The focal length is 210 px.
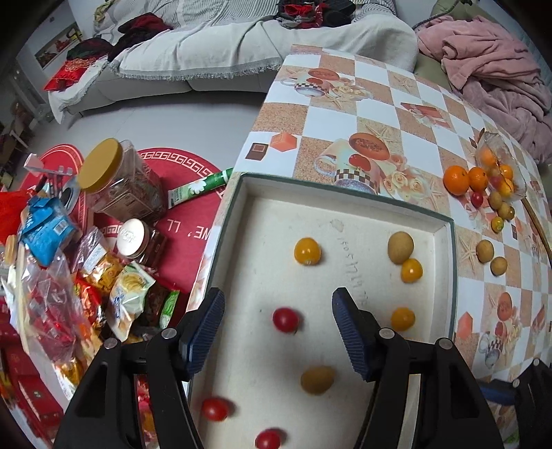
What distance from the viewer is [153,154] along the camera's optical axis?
0.482 m

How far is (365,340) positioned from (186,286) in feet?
1.218

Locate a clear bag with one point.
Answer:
(497, 173)

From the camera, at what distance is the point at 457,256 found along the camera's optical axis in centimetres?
18.1

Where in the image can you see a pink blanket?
(493, 66)

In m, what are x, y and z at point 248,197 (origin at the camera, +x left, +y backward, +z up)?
(0.028, -0.201, 0.036)

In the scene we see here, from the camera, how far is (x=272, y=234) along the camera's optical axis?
191mm

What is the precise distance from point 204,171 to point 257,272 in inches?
14.09

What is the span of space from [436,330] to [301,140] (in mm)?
251

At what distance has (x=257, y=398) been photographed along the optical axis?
143 millimetres

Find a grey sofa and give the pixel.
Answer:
(214, 48)

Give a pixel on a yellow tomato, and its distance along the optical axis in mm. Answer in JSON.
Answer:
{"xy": [307, 251], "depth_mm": 169}

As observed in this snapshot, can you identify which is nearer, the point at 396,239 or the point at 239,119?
the point at 396,239

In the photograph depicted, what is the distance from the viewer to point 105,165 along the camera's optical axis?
9.86 inches

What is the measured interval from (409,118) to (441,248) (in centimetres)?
21.3

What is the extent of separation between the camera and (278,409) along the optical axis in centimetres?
13.9

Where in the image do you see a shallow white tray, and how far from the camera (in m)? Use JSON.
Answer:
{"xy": [352, 204], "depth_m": 0.182}

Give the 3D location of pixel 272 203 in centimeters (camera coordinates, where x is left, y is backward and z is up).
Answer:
(0.6, -20.1, 3.1)

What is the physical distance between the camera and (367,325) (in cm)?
8.0

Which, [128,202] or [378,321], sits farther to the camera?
[128,202]

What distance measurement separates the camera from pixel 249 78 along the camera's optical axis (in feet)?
2.416

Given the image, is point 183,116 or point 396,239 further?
point 183,116
